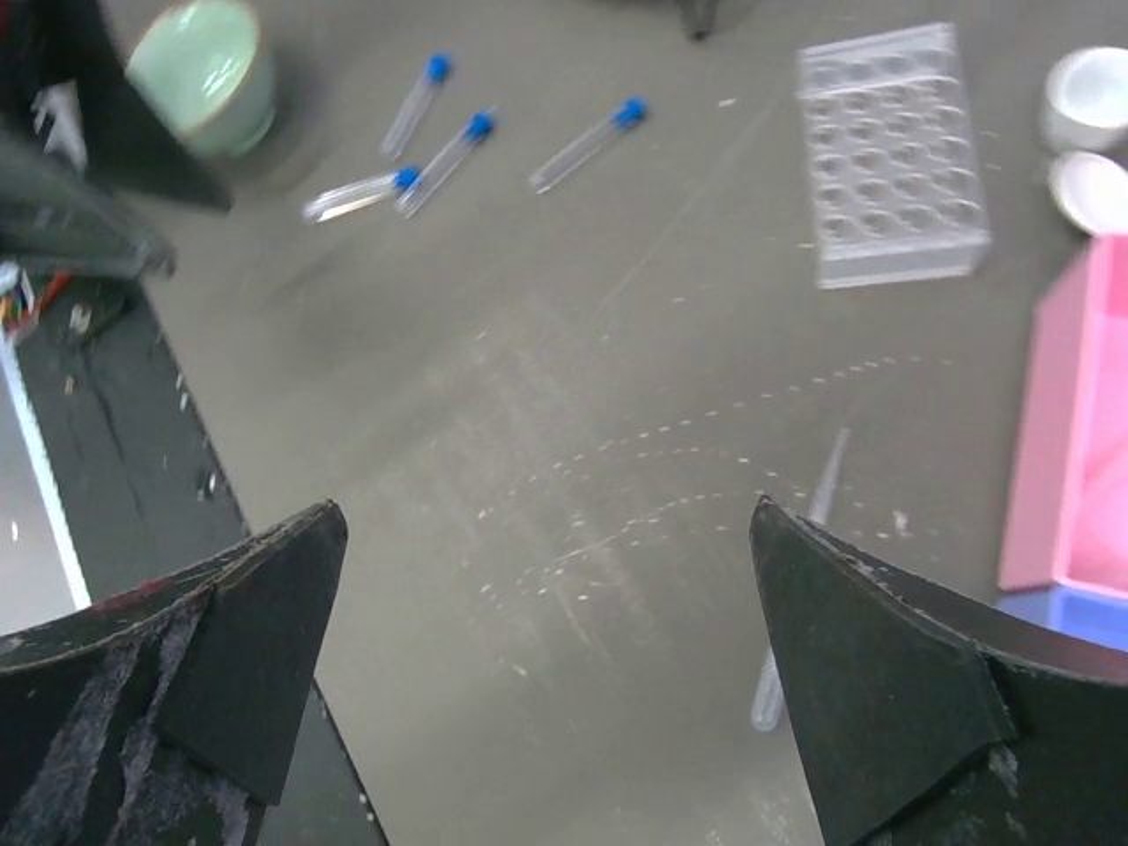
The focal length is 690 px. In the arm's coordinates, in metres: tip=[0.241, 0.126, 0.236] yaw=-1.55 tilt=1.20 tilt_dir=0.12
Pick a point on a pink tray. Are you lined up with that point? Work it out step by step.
Pink tray: pixel (1067, 520)
Going straight down, the gripper lands at: (656, 598)
Error right in the picture ≈ 0.163 m
Error up in the picture ≈ 0.020 m
Picture right, in the arm's axes = (cos(yaw), sin(yaw)) = (cos(-1.55), sin(-1.55)) = (0.021, -1.000)
Picture up, in the arm's axes = (-sin(yaw), cos(yaw)) = (1.000, 0.021)
Move = error right × picture right + error up × picture up = 0.163 × (0.021, -1.000) + 0.020 × (1.000, 0.021) = (0.023, -0.163) m
Goal = tip + move = (0.241, 0.126) + (0.023, -0.163) = (0.264, -0.037) m
Length of the move = √(0.023² + (-0.163)²) = 0.165 m
Lined up (within 0.02 m)? 0.165 ≥ 0.02, so no
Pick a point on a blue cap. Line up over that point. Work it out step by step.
Blue cap: pixel (631, 113)
Going straight down, the gripper lands at: (656, 598)
Error right in the picture ≈ -0.002 m
Error up in the picture ≈ 0.297 m
Picture right, in the arm's axes = (cos(yaw), sin(yaw)) = (cos(-1.55), sin(-1.55)) = (0.021, -1.000)
Picture up, in the arm's axes = (-sin(yaw), cos(yaw)) = (1.000, 0.021)
Move = error right × picture right + error up × picture up = -0.002 × (0.021, -1.000) + 0.297 × (1.000, 0.021) = (0.297, 0.008) m
Goal = tip + move = (0.241, 0.126) + (0.297, 0.008) = (0.538, 0.134) m
Length of the move = √(0.297² + 0.008²) = 0.297 m
Lined up to begin with (within 0.02 m)? 0.297 ≥ 0.02, so no
